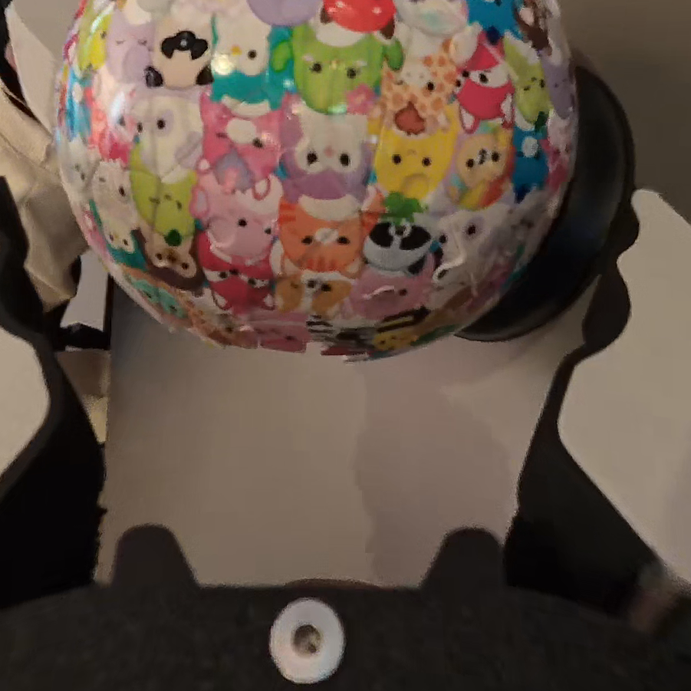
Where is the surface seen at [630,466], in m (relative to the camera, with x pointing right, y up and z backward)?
(0.030, -0.012, -0.073)

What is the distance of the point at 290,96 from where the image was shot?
97 mm

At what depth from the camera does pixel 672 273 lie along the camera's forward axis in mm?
96

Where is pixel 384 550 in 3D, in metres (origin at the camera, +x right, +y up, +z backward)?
(0.011, -0.060, -0.215)

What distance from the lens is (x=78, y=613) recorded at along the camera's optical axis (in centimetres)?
5.5

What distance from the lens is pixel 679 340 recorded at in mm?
87

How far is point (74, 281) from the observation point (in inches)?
17.35

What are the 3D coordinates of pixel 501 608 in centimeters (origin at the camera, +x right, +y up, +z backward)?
(1.3, -2.0, -5.8)

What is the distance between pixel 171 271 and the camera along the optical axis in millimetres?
119

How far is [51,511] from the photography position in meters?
0.071

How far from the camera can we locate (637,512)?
6.9cm

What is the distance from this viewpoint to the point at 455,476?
0.643ft
